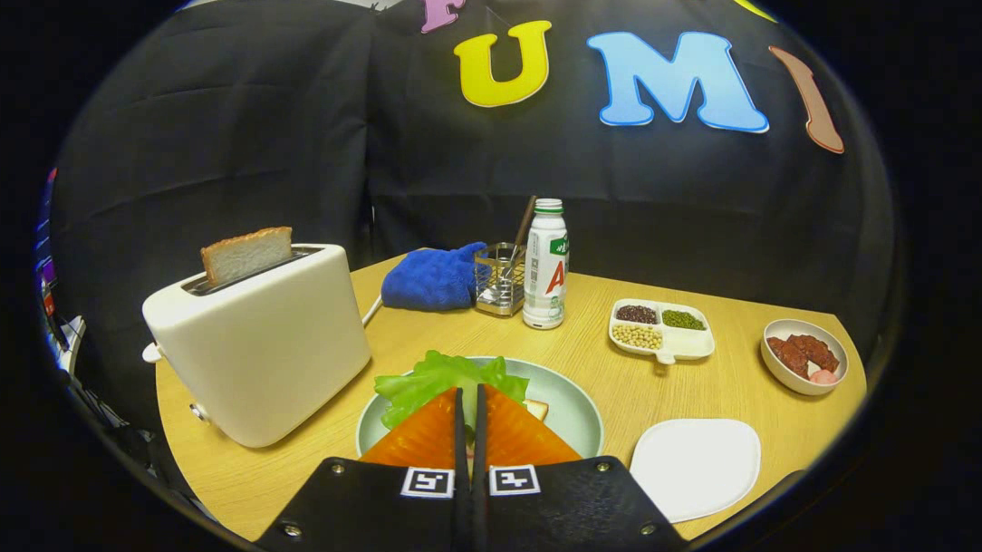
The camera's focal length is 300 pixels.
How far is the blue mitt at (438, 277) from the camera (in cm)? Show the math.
Physical size ~ 16.2 cm
Opposite edges: (382, 282), (474, 275)
Apparent size = sqrt((474 - 382)**2 + (282 - 275)**2) = 92 px
Depth = focal length * physical size / apparent size = 300 * 16.2 / 92 = 52.8 cm
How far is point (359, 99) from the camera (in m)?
0.85
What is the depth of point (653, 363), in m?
0.31
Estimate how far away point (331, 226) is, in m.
0.94
